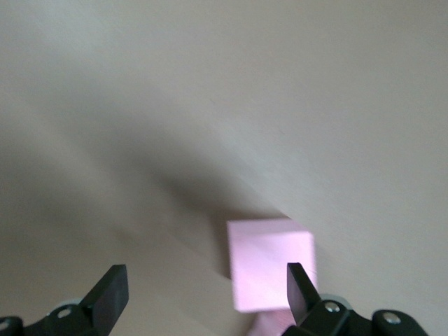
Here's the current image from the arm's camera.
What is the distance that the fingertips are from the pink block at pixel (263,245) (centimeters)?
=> I'd put it at 5.8 cm.
